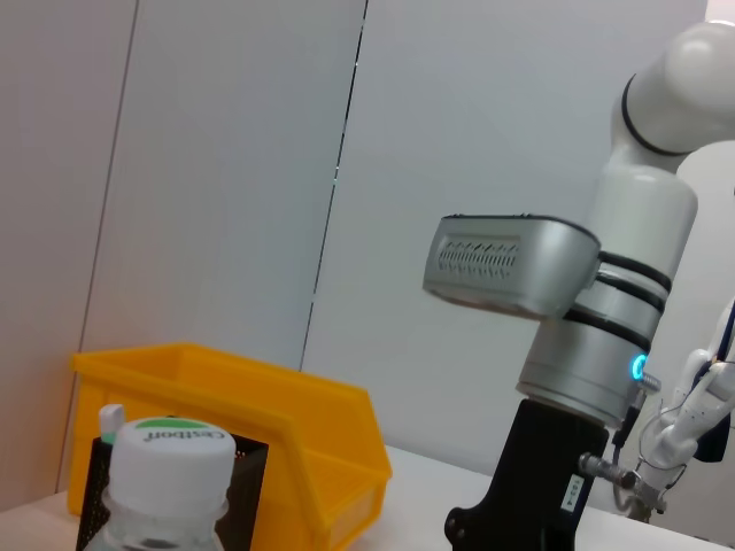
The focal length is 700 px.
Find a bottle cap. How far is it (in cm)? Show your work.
Location: (172, 464)
Edges: (112, 459), (231, 476)
Size in pixels = √((231 - 112)² + (476 - 459)²) = 120 px
Actual size ≈ 3.1 cm
Distance from the camera = focal length × actual size / size in pixels = 700 × 3.1 / 120 = 18.1 cm
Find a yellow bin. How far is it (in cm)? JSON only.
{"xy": [327, 467], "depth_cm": 58.6}
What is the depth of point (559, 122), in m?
0.840
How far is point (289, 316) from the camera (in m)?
0.902
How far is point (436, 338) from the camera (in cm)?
89.1
